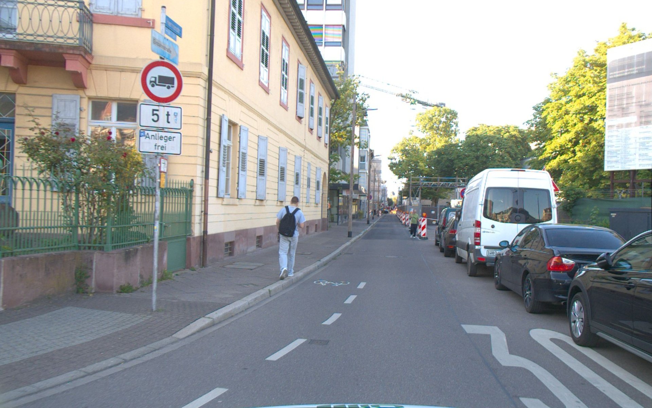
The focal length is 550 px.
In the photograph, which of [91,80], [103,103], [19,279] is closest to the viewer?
[19,279]

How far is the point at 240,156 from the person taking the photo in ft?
52.4

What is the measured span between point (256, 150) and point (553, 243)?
1142 centimetres

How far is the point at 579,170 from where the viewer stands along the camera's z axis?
156 ft

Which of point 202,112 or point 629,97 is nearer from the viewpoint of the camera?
point 202,112

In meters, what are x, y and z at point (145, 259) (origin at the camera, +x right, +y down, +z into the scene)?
(-3.37, 1.02, 9.95)

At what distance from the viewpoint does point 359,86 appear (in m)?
42.5

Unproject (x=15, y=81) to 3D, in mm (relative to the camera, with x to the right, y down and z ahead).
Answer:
(-6696, -2407, 11641)

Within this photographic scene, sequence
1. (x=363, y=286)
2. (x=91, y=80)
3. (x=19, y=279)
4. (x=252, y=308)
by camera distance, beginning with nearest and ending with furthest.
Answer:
(x=19, y=279), (x=252, y=308), (x=363, y=286), (x=91, y=80)

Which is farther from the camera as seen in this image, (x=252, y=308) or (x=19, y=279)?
(x=252, y=308)

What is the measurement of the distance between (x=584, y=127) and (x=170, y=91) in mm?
47039

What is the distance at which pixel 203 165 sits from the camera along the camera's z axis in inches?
511

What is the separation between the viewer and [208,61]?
515 inches

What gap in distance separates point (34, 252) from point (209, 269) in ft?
15.4

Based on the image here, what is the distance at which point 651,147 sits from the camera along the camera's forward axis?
2632cm

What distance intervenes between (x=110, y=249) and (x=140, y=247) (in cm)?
88

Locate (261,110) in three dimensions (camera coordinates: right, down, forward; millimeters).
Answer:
(-2336, -2868, 18318)

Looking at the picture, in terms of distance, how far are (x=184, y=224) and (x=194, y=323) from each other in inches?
221

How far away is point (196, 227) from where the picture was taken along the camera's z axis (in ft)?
41.7

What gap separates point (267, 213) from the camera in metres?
19.9

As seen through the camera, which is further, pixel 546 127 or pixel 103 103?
pixel 546 127

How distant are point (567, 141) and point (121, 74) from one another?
43883 mm

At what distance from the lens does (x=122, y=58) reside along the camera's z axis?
40.2 ft
